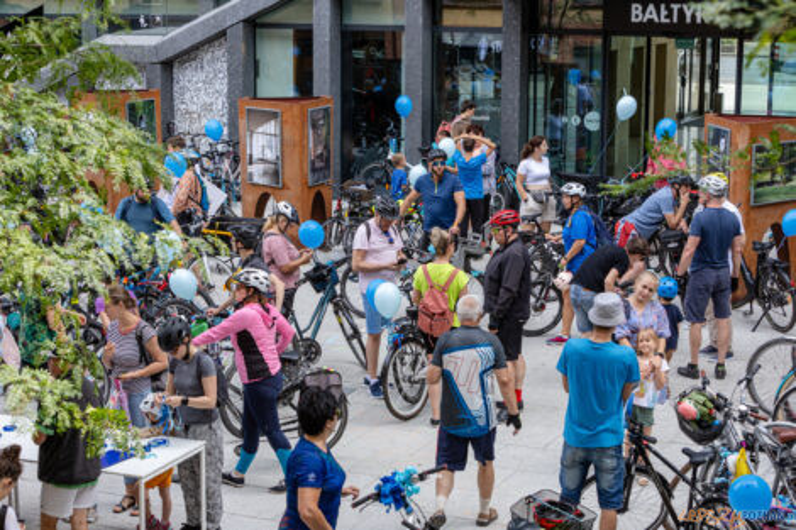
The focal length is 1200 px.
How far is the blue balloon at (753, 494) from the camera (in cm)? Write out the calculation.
Endpoints: (750, 473), (750, 520)
Actual span: about 24.9 cm
Span in pixels = 520 - 473 = 47 px
Depth = focal length * actual span / span in pixels = 1200 * 24.9 / 47 = 635.7 cm
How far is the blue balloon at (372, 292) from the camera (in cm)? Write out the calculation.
Endpoints: (382, 279), (370, 307)
Actual span: about 27.4 cm
Span in pixels = sqrt((382 - 370)^2 + (307 - 279)^2) = 30 px
Depth = focal length * actual span / span in pixels = 1200 * 27.4 / 30 = 1096.0 cm
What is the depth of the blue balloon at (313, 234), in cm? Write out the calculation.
Endpoints: (312, 219), (312, 249)
Actual span: about 30.2 cm
Span in pixels = 249 - 219 = 30 px
Depth = focal length * actual span / span in pixels = 1200 * 30.2 / 30 = 1208.0 cm
